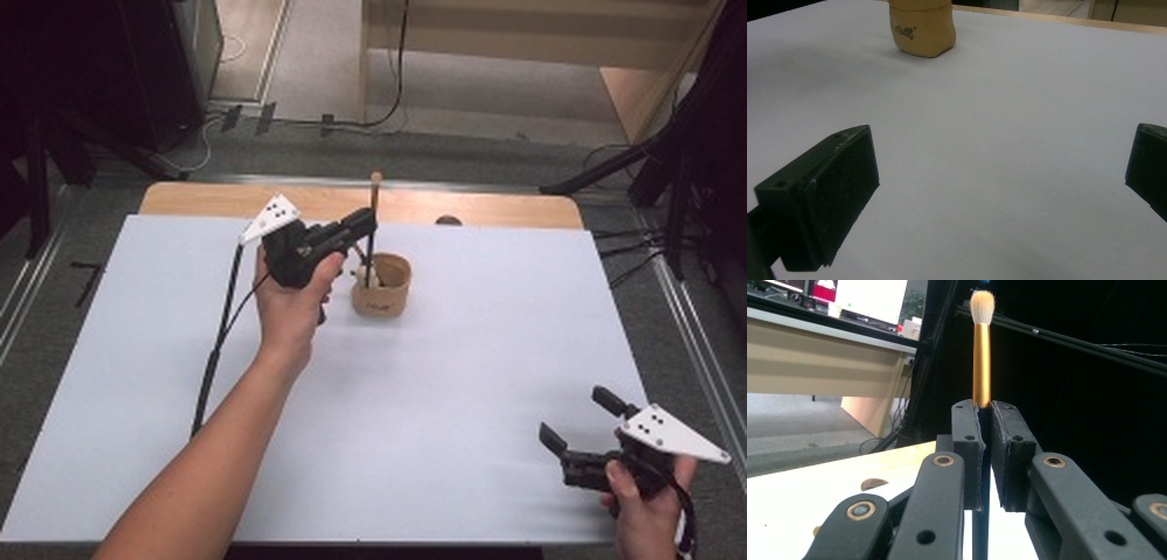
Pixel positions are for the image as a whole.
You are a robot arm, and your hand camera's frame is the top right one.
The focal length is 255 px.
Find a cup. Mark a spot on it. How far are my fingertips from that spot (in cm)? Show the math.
Where the fingertips would meet: pixel (1003, 154), depth ≈ 11.2 cm
Cup: pixel (922, 30), depth ≈ 30.4 cm
Forward = object depth − fingertip depth = 30.4 − 11.2 = 19.2 cm
Right of the fingertips ≈ -8.2 cm
Down from the fingertips ≈ -13.9 cm
Distance = √(forward² + right² + down²) = √(19.2² + (-8.2)² + (-13.9)²) = 25.1 cm
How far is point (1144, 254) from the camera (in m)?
0.129
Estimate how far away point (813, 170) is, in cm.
6.1
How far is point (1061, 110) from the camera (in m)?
0.224
